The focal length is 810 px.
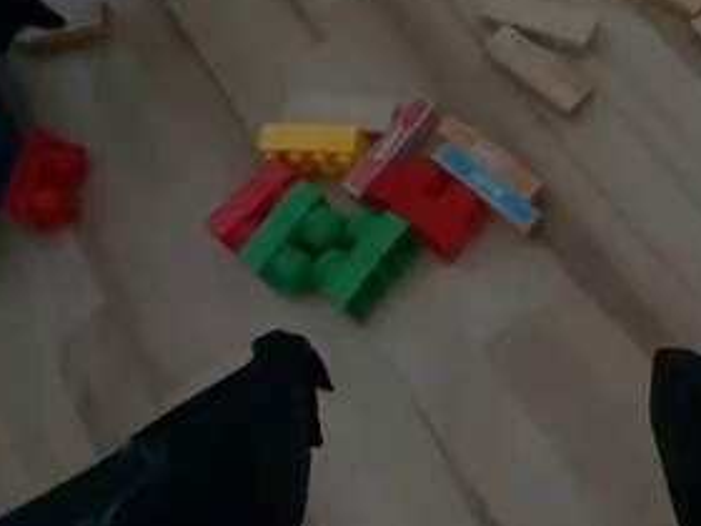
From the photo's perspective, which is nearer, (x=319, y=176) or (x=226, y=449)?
(x=226, y=449)

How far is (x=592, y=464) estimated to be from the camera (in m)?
0.43

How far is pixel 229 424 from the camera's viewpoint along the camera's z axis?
0.08 metres

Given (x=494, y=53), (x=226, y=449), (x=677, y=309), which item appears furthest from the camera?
(x=494, y=53)

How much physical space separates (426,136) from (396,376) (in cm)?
15.1

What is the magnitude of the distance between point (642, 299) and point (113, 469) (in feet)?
1.40

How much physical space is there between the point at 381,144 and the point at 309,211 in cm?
6.3

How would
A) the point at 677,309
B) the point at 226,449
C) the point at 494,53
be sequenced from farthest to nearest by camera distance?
the point at 494,53 → the point at 677,309 → the point at 226,449

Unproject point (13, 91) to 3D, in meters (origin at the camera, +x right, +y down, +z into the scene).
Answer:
(-0.255, -0.131, 0.637)

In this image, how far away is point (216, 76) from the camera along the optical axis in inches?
23.18

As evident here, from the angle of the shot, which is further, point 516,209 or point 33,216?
point 33,216

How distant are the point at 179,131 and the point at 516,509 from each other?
0.34 meters

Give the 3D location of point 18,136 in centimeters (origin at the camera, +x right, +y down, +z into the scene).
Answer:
(-23.1, -8.9, 58.7)

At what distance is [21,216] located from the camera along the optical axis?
567 mm

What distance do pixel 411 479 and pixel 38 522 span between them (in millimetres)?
411

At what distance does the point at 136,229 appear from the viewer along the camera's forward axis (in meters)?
0.56

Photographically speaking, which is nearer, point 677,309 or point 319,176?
point 677,309

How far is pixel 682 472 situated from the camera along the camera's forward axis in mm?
95

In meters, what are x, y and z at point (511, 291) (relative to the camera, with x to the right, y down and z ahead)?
(0.096, 0.017, 0.477)

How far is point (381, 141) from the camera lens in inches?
20.11

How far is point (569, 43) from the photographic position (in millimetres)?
515

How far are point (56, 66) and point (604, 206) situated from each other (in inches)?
16.66

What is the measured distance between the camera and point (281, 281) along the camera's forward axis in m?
0.50
